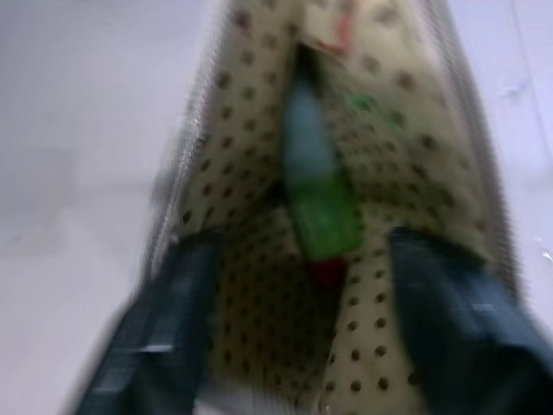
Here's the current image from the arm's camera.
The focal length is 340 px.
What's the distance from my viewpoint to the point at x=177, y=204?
The point at x=177, y=204 sits about 8.6 cm away.

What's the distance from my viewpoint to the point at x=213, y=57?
The point at x=213, y=57 sits about 8.5 cm away.

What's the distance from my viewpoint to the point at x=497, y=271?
The point at x=497, y=271 sits about 7.3 cm away.

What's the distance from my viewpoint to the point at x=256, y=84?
The point at x=256, y=84 sits about 10.0 cm away.

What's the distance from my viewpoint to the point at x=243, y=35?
The point at x=243, y=35 sits about 8.8 cm away.

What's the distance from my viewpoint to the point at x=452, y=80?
The point at x=452, y=80 sits about 7.5 cm away.

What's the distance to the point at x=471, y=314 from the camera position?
It's about 6.3 cm away.

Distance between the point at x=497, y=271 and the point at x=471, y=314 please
The distance is about 1.7 cm.

